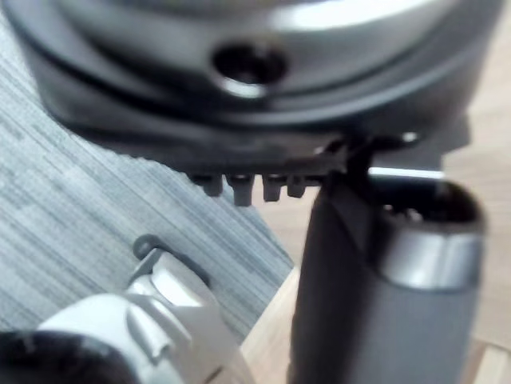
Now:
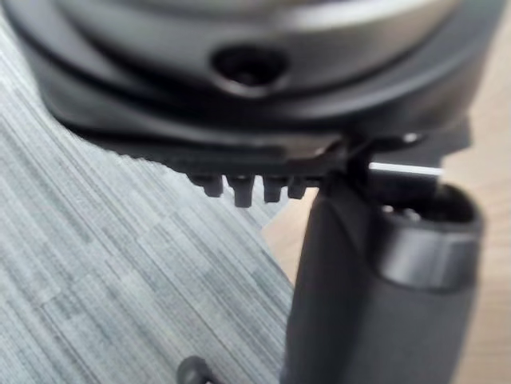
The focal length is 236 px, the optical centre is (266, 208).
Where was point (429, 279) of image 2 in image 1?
moved
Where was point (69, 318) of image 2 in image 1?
[19, 208]
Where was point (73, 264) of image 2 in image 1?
[10, 160]
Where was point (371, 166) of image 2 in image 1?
moved
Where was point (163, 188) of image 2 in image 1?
hidden
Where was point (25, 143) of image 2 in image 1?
out of view
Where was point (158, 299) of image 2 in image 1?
[104, 191]
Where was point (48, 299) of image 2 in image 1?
out of view
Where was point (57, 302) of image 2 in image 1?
[4, 195]
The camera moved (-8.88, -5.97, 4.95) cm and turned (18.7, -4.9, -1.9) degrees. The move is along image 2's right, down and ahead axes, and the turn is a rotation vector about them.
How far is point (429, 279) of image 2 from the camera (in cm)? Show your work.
Same point in image 1: it moved, so can't triangulate
Depth ≈ 4.2 cm
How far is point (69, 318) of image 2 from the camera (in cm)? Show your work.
Same point in image 1: (19, 208)
Lens distortion: small
Corrected for the turn = (19, 208) rotated by (-18.7, 4.9, 1.9) degrees = (47, 277)
Shift in y = 277 - 318 = -41 px
Pixels from centre = 277 - 208 = 69 px
Depth = (focal length × move down - pixels from centre × move ahead) / shift = (236 × (-5.97) - 69 × 4.95) / (-41) = (-1408.92 - 341.55) / (-41) = -1750.47 / (-41) = 42.7 cm
